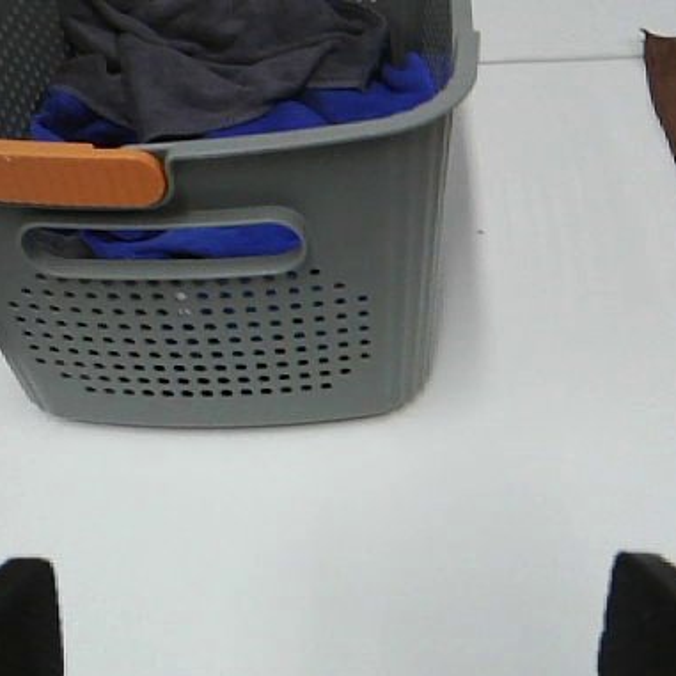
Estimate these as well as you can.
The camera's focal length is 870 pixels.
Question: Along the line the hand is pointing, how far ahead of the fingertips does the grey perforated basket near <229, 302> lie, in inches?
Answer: Still 11.1 inches.

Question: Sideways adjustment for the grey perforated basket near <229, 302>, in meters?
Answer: Just about 0.041 meters to the left.

